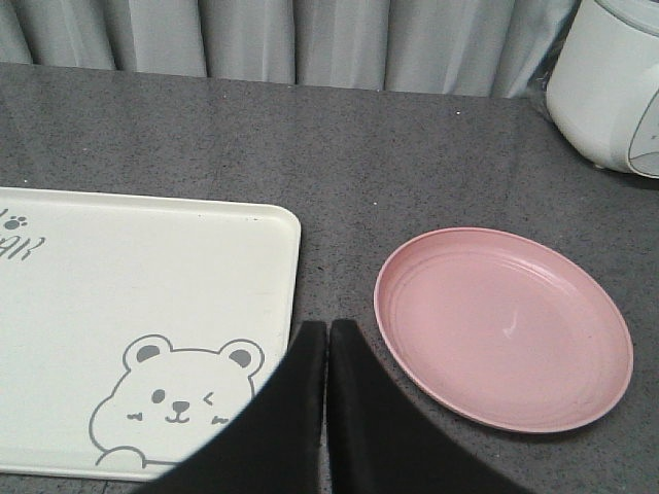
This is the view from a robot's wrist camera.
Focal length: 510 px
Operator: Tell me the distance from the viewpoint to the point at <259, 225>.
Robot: 49.4 cm
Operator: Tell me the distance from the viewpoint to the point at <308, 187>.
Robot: 55.5 cm
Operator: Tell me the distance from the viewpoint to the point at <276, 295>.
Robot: 43.0 cm
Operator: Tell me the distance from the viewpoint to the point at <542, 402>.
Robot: 36.9 cm
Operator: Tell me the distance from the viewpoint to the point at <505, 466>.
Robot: 34.1 cm
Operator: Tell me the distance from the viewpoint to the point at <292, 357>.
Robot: 9.6 cm
